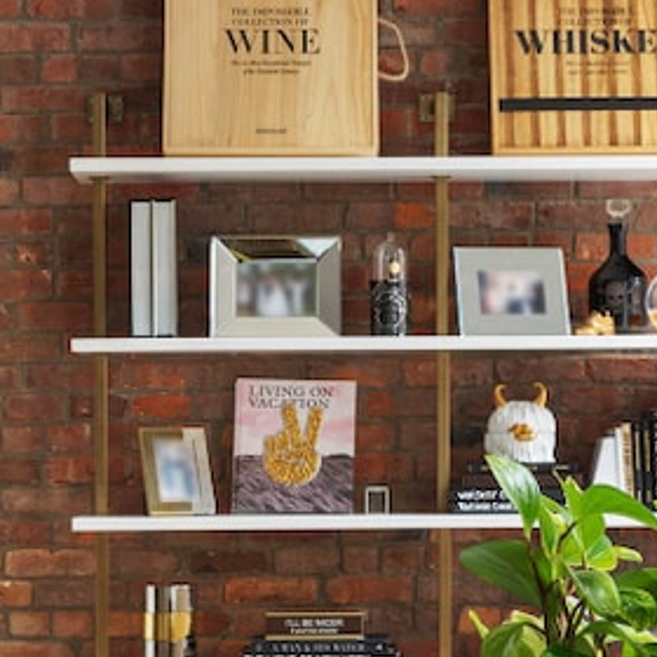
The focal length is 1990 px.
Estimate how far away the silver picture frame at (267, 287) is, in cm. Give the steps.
Edges: (208, 287), (342, 287)
True size ≈ 28.9 cm
Size in pixels = 342 − 208 = 134 px
Depth = focal length × true size ÷ size in pixels = 1990 × 28.9 ÷ 134 = 429.2 cm
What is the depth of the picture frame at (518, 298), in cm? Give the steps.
Edges: (454, 291), (567, 291)
True size ≈ 24.8 cm
Size in pixels = 567 − 454 = 113 px
Depth = focal length × true size ÷ size in pixels = 1990 × 24.8 ÷ 113 = 436.7 cm
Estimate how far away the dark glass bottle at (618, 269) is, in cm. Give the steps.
Edges: (617, 199), (617, 334)
True size ≈ 29.3 cm
Size in pixels = 334 − 199 = 135 px
Depth = focal length × true size ÷ size in pixels = 1990 × 29.3 ÷ 135 = 431.9 cm
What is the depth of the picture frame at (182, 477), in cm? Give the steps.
Edges: (177, 427), (177, 516)
True size ≈ 19.3 cm
Size in pixels = 516 − 427 = 89 px
Depth = focal length × true size ÷ size in pixels = 1990 × 19.3 ÷ 89 = 431.5 cm
